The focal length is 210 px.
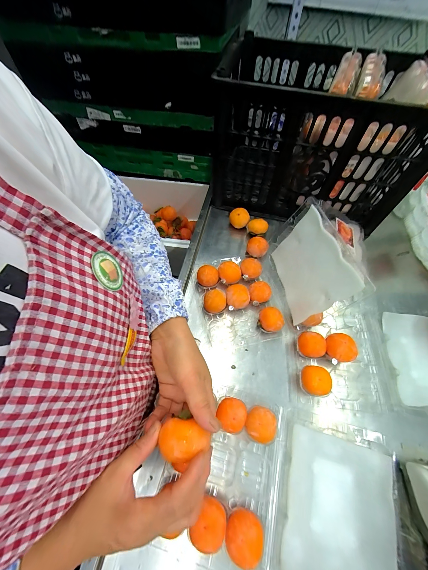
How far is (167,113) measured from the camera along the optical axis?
65.8 cm

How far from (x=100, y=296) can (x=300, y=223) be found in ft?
1.318

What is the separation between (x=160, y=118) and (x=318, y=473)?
3.117 feet

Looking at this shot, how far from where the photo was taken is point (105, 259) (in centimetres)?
19.1

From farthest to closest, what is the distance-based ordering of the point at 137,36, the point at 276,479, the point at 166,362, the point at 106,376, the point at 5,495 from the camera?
the point at 137,36, the point at 276,479, the point at 166,362, the point at 106,376, the point at 5,495

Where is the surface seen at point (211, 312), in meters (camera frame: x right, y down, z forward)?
(-0.005, 0.064, 0.454)

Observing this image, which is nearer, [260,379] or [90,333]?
[90,333]

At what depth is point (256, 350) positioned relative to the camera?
0.433m

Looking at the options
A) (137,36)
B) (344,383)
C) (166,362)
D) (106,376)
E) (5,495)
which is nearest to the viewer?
(5,495)

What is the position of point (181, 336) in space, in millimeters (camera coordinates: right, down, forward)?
(-39, 64, 247)

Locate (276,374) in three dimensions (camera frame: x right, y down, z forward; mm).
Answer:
(128, 183, 411)

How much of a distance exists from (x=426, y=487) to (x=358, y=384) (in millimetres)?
151

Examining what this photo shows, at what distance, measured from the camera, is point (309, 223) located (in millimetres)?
416

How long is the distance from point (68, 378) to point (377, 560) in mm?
464

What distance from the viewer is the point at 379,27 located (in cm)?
71.4

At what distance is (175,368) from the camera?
0.757ft

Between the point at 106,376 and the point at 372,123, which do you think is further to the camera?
the point at 372,123

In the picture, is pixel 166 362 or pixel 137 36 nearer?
pixel 166 362

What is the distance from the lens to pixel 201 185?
30.39 inches

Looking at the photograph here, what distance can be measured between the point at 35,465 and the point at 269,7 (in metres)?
1.235

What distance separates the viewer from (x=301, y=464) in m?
0.332

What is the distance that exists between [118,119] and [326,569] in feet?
3.646

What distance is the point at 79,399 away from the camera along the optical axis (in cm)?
15.6
